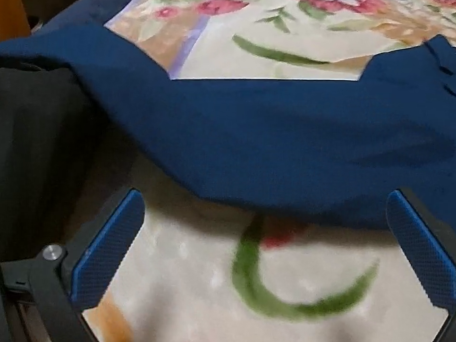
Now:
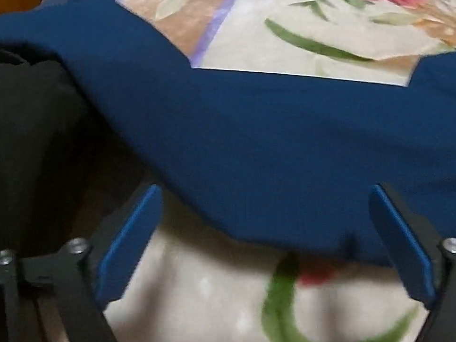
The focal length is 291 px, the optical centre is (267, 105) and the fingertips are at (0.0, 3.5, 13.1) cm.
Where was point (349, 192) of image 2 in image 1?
[314, 171]
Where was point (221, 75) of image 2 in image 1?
[196, 83]
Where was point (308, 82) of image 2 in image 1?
[269, 84]
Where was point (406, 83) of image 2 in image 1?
[358, 78]
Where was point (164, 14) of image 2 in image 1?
[146, 37]
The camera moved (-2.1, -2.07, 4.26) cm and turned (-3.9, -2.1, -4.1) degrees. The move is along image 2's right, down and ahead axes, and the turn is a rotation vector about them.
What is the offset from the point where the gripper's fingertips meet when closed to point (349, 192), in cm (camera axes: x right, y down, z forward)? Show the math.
In image 1: (314, 171)
Lens distortion: too large to triangulate
Estimated depth ≈ 15.5 cm
Right of the camera ≈ 4.6 cm
Down from the camera ≈ 4.9 cm
Offset = (right, down, depth) - fingertips = (4.6, 4.9, 15.5) - (0.0, 3.5, 13.1) = (4.6, 1.4, 2.4) cm
Between the fingers? no
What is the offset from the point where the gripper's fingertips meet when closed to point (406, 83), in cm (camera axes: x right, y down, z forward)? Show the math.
In image 1: (358, 78)
Lens distortion: too large to triangulate
Estimated depth ≈ 25.9 cm
Right of the camera ≈ 13.5 cm
Down from the camera ≈ -2.2 cm
Offset = (right, down, depth) - fingertips = (13.5, -2.2, 25.9) - (0.0, 3.5, 13.1) = (13.5, -5.7, 12.8) cm
Between the fingers? no
